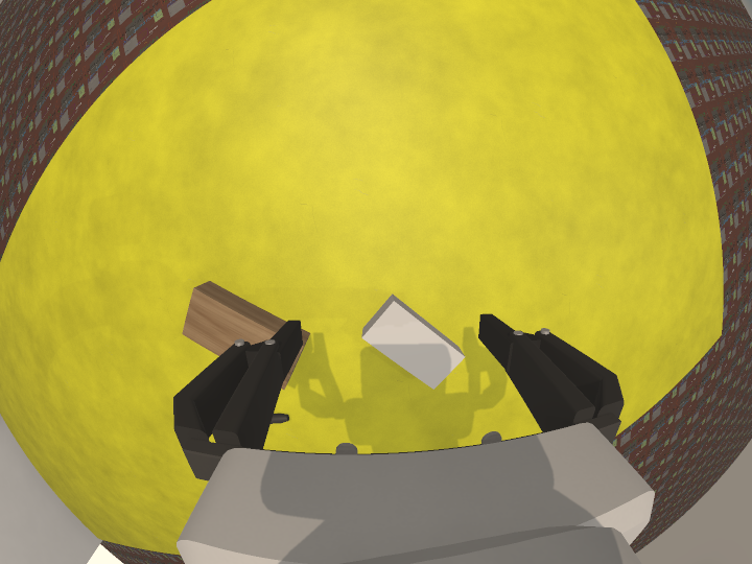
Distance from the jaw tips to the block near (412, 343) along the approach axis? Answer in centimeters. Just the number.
3.3
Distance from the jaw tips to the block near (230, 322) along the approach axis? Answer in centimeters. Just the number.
2.9
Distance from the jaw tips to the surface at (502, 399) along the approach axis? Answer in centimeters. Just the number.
5.1
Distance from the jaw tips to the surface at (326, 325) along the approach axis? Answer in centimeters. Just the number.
5.2
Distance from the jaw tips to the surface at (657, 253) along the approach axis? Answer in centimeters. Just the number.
4.8
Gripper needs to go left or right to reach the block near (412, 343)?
right
